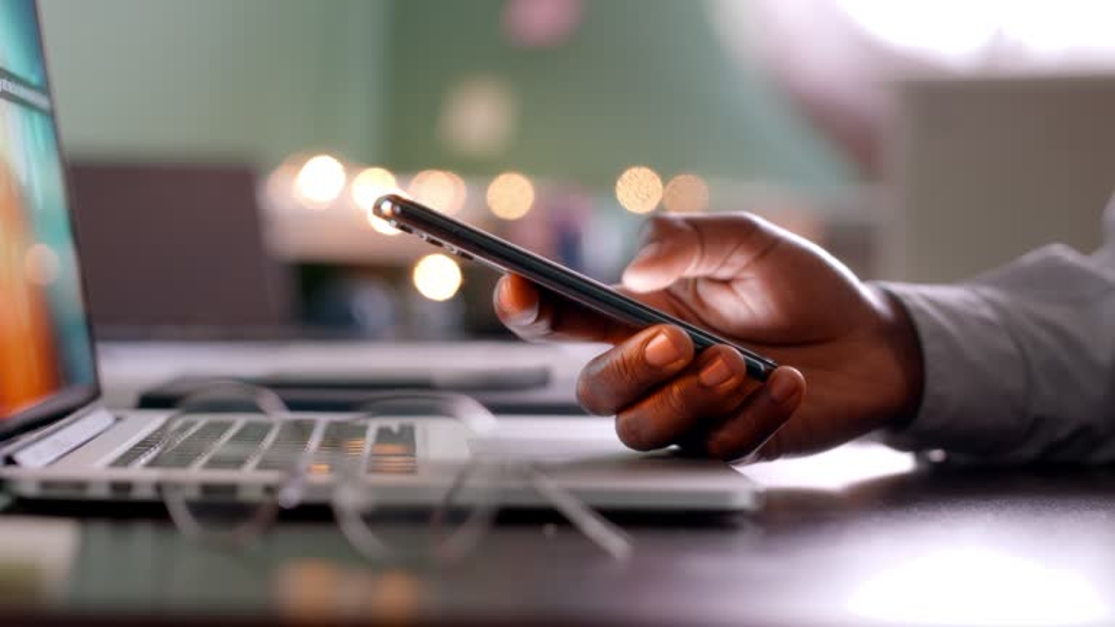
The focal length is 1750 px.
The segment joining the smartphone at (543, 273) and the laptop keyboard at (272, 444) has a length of 0.128m.
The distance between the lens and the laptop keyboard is 0.681m.
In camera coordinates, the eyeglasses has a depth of 0.614m.
